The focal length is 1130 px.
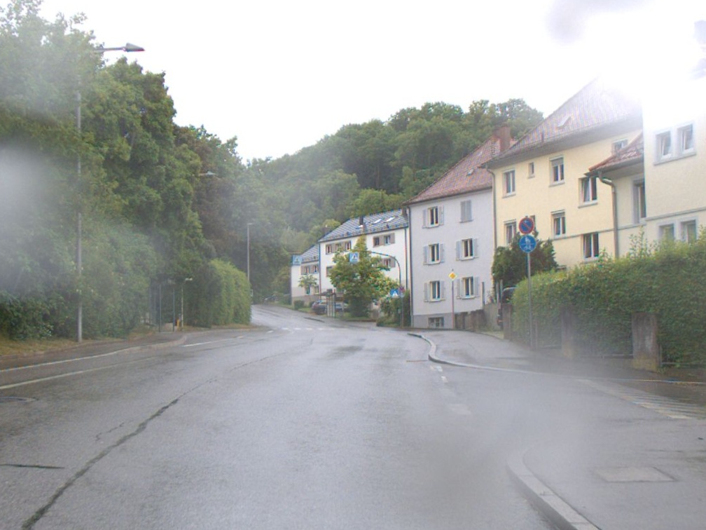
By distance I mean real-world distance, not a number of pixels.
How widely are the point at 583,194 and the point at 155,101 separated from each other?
25286 millimetres

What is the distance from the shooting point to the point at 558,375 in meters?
23.2

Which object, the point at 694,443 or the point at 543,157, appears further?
the point at 543,157

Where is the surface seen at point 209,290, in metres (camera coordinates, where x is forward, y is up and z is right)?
(68.82, -1.50, -8.77)

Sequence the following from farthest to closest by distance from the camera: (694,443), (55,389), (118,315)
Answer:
(118,315)
(55,389)
(694,443)

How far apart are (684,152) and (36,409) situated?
83.9 ft

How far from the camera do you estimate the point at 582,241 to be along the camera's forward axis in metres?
59.5

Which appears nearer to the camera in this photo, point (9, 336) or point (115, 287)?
point (9, 336)

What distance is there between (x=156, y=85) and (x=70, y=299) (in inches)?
537

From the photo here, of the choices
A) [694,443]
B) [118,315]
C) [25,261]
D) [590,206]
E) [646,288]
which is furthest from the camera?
[590,206]

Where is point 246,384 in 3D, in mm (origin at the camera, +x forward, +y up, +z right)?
(18501, -1876, -1746)

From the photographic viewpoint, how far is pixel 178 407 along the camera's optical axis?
1464 centimetres

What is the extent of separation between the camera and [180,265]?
44.0 m

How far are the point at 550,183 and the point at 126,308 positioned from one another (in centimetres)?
3195

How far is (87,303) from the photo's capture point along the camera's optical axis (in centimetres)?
3231

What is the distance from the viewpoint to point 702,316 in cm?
2310

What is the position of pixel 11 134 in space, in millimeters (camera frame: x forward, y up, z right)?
(25890, 2905, -7963)

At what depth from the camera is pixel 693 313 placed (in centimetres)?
2324

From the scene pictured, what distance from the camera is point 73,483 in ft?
28.5

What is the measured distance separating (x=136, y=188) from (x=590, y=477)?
3390cm

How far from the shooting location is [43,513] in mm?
7661

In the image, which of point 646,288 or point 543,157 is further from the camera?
point 543,157

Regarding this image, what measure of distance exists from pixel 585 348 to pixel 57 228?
1351cm
